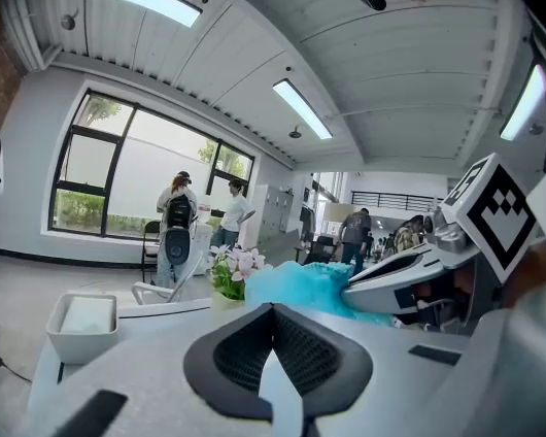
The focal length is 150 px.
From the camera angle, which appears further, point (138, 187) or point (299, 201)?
point (299, 201)

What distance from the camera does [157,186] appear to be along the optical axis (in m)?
2.263

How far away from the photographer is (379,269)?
0.471 ft

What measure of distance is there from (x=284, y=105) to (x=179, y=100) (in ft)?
5.491

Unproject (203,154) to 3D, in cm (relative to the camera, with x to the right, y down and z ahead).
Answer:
(-135.8, -127.8, 280.2)

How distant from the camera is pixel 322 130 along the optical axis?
2052 millimetres

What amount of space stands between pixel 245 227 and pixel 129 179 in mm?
2403

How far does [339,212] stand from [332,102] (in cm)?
376.4

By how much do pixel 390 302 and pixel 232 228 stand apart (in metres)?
2.531

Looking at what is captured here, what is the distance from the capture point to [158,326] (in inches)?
10.39

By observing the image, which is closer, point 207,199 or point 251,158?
point 207,199

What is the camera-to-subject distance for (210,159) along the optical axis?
9.601 feet

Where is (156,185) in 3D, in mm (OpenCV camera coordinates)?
(-1976, -588, 2252)

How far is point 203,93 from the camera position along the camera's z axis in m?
1.995

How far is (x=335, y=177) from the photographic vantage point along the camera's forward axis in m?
5.556

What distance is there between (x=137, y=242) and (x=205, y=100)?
2607 mm

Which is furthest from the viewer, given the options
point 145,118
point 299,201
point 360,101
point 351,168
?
point 299,201

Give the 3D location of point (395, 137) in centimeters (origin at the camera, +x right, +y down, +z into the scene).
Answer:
(207.4, -140.0, 210.8)

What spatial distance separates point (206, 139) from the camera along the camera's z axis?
279.4 cm

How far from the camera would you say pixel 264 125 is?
277.3 centimetres

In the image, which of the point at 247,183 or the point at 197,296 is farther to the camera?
the point at 247,183

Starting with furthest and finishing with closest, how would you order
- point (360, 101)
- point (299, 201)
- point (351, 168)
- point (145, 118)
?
1. point (299, 201)
2. point (351, 168)
3. point (145, 118)
4. point (360, 101)

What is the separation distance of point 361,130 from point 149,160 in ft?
11.715
